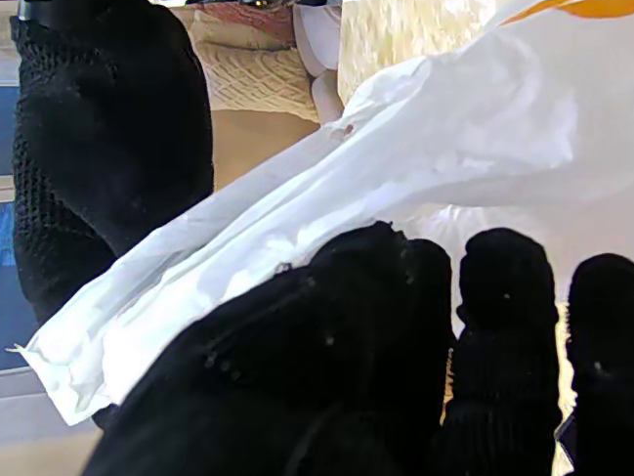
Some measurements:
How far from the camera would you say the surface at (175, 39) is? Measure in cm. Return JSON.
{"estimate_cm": 16.9}
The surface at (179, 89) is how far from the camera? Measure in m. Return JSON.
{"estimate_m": 0.165}
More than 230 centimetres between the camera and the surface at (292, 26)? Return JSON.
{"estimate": false}
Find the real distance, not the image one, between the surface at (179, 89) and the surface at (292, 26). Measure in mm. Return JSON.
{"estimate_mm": 1048}
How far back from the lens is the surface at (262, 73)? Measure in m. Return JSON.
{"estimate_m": 0.963}
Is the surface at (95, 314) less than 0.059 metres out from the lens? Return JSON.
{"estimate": false}
